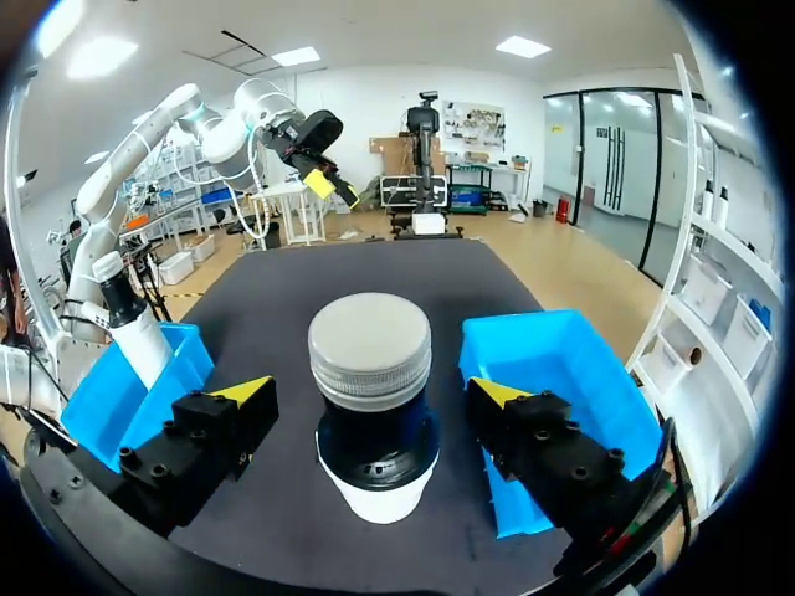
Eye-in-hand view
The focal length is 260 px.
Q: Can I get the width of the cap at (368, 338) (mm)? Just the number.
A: 34
